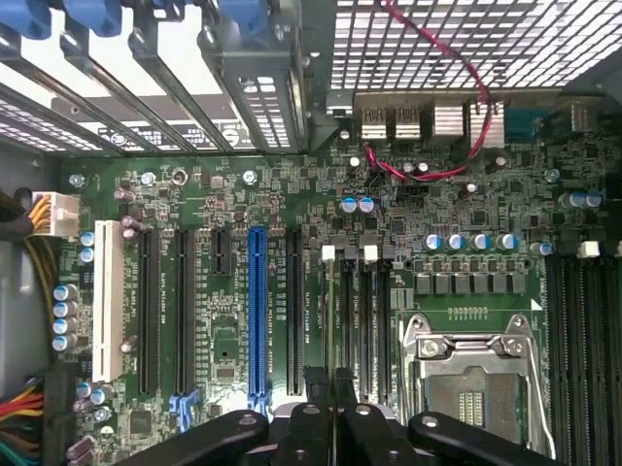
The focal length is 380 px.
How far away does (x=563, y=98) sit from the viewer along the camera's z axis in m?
0.19

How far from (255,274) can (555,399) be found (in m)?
0.18

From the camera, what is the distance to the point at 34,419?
190 mm

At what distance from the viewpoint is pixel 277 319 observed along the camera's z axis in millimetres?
215

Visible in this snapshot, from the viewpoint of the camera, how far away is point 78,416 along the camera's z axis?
0.700ft

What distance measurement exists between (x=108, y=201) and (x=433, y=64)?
0.19m

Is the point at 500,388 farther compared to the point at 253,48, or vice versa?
the point at 500,388

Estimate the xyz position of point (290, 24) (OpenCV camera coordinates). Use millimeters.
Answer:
(-6, -62, 110)

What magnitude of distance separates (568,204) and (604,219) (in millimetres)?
23

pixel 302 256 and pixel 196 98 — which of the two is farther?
pixel 302 256

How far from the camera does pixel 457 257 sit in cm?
21.4

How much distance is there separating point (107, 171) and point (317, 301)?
14.3cm

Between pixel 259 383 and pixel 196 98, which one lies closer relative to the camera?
pixel 196 98

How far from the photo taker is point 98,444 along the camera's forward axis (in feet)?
0.70

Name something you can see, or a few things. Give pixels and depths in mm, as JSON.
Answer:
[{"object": "processor socket", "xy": [470, 374], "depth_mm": 207}]

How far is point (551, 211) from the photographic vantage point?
0.21 metres

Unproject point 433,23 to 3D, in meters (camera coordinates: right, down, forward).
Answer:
(0.042, -0.073, 0.130)

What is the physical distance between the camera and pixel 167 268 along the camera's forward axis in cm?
21.7
